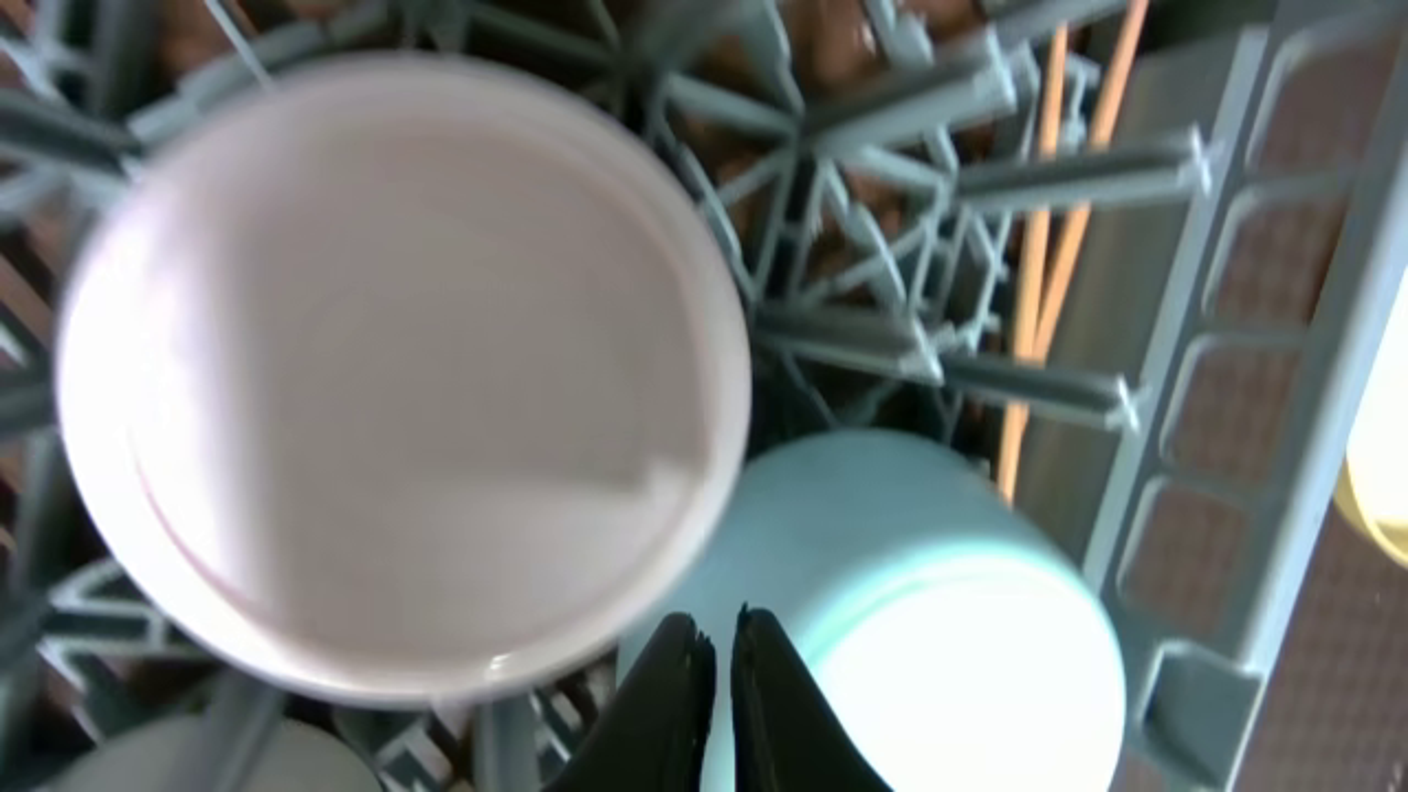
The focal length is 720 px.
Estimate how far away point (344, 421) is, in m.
0.102
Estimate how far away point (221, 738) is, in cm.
15.6
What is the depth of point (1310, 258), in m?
0.171
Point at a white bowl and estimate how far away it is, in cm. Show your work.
Position in the image: (403, 339)
Endpoints: (102, 530), (710, 235)
Apparent span = sqrt((710 - 102)^2 + (530 - 235)^2) = 676 px
True span: about 9.7 cm
Distance from the camera = focal length * true span / apparent span = 720 * 9.7 / 676 = 10.3 cm
